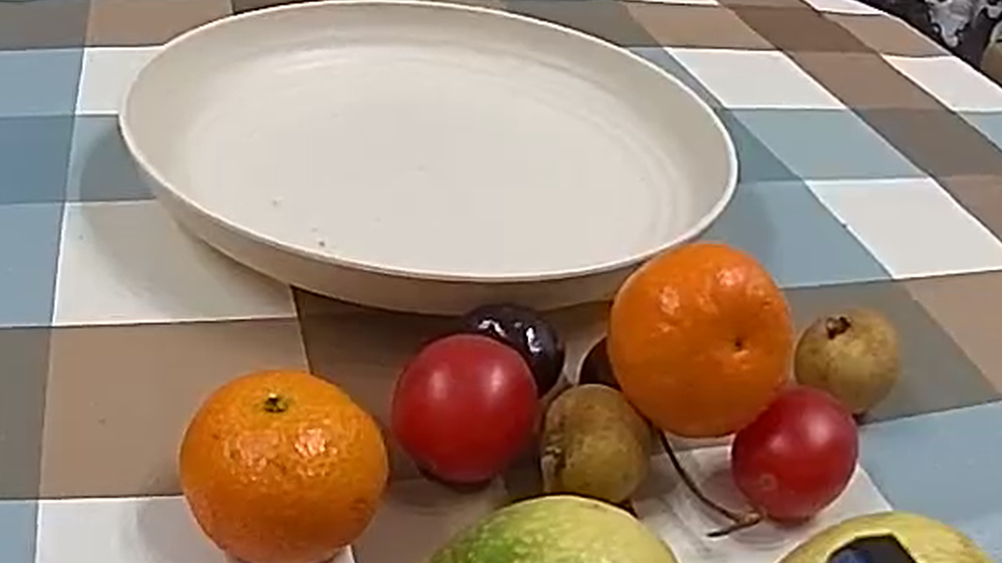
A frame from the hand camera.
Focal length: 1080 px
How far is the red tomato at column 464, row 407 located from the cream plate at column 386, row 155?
Around 15cm.

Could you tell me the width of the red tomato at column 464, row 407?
Around 3cm.

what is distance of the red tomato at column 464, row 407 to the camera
Around 23cm.

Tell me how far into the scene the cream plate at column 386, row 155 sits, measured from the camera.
Around 37cm.

